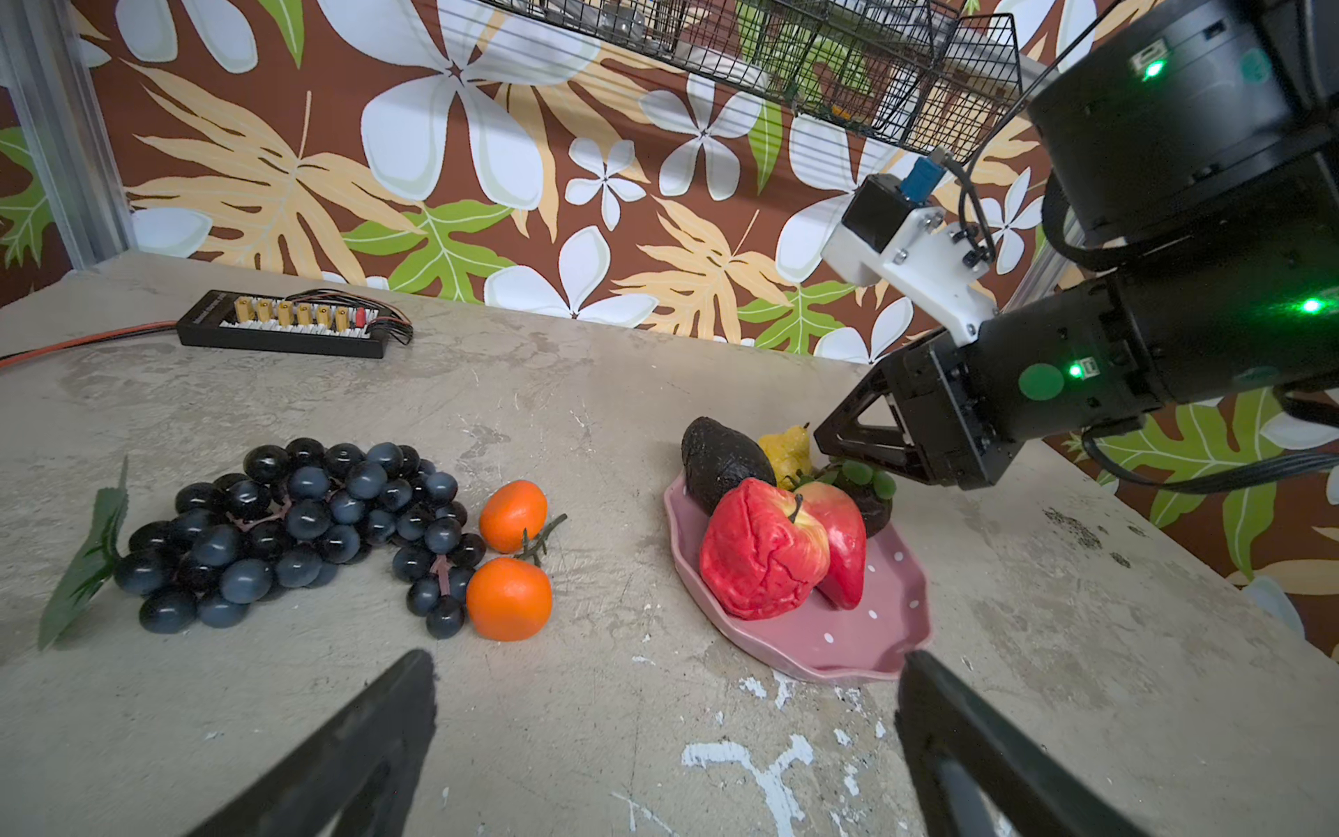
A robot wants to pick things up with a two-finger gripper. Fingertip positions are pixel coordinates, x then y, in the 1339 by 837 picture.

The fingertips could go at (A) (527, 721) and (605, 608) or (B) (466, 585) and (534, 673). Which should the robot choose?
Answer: B

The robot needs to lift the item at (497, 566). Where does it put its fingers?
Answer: [[455, 591], [563, 651]]

